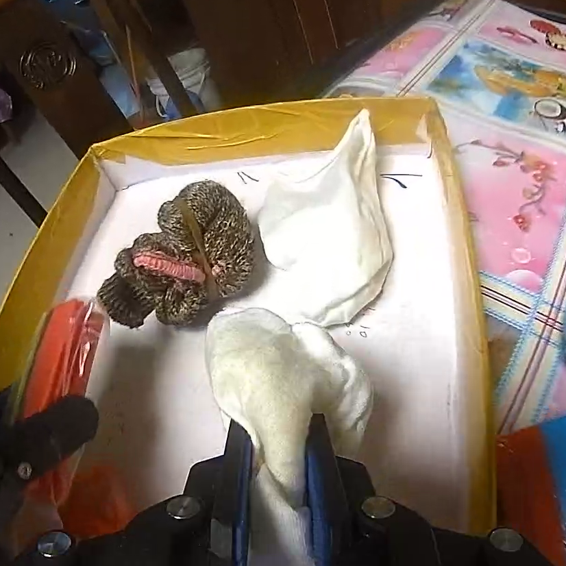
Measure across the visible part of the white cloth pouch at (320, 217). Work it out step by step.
Actual span ~ 6.7 cm
Opposite edges: (255, 216), (386, 219)
Span in pixels = sqrt((386 - 255)**2 + (219 - 216)**2) = 131 px
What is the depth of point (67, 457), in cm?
13.3
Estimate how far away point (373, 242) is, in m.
0.182
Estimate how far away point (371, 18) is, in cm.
109.0
